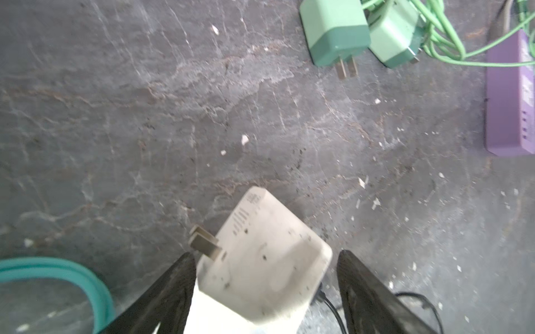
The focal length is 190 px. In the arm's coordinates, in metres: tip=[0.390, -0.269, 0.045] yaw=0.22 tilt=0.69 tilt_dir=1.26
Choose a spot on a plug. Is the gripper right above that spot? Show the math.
Plug: pixel (260, 260)
Going straight down, the gripper lands at: (266, 266)
Error right in the image ~ -0.003 m
Error up in the image ~ 0.003 m
Image right, in the arm's axes = (cos(yaw), sin(yaw)) = (cos(0.22), sin(0.22)) = (0.976, 0.218)
Image up, in the arm's axes = (-sin(yaw), cos(yaw)) = (-0.218, 0.976)
Move = error right * image right + error up * image up = -0.003 * (0.976, 0.218) + 0.003 * (-0.218, 0.976) = (-0.004, 0.002) m
Target = tip + move = (0.390, -0.269) + (-0.004, 0.002) = (0.386, -0.267) m
Length of the move = sqrt((-0.004)**2 + 0.002**2) = 0.004 m
Lined up (within 0.02 m)? 0.004 < 0.02, so yes
